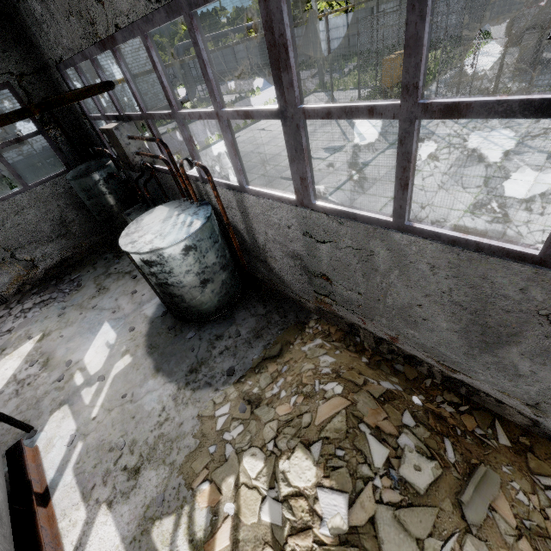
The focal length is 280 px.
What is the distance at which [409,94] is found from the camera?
7.48 feet

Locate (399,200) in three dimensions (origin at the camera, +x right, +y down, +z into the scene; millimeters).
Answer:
(1315, -802, 2932)

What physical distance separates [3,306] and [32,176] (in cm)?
2056

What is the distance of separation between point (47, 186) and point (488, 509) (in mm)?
12451

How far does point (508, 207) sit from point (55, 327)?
12.4 meters

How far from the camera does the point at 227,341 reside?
19.2 ft

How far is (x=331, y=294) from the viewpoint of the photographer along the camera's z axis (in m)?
4.93

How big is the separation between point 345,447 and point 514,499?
6.37 ft

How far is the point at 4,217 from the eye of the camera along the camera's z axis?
833 cm

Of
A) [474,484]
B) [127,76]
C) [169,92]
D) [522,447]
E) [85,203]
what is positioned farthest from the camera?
[85,203]

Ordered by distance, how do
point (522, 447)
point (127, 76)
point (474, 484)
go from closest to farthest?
point (474, 484) → point (522, 447) → point (127, 76)

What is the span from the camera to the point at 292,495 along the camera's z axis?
3.27 meters

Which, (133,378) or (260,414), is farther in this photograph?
(133,378)

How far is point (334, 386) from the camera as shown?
12.8ft

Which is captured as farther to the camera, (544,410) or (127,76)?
(127,76)

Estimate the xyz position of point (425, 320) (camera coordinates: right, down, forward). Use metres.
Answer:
(2.02, 0.61, 3.71)

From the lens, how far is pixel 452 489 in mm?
3119

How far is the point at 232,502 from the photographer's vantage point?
3.79 m

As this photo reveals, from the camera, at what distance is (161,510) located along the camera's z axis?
3.92 m

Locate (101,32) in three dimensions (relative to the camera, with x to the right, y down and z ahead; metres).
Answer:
(-3.02, -4.22, 4.78)

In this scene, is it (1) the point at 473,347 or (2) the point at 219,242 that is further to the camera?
(2) the point at 219,242

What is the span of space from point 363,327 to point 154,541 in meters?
4.29

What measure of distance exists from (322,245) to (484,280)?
207 cm
